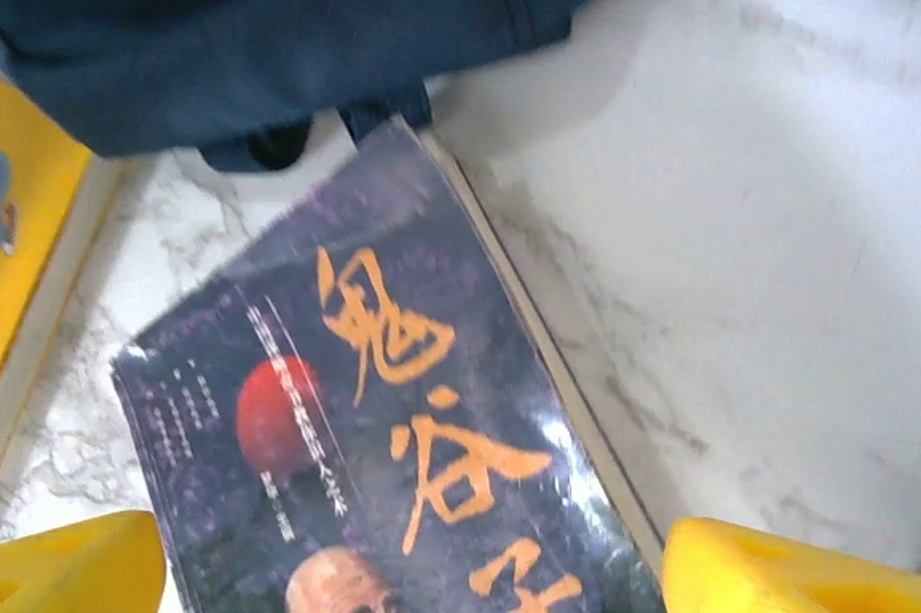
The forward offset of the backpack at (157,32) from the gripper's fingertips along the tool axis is 4.6 in.
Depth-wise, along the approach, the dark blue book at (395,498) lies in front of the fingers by 2.6 in.
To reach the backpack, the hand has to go left.
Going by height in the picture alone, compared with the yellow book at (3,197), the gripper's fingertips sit lower.
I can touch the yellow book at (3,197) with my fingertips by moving 7.0 in left, 0.1 in up and 7.5 in forward.
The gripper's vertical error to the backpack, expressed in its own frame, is 2.7 in up.
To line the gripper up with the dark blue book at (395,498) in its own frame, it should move 0.2 in left and 1.9 in down.
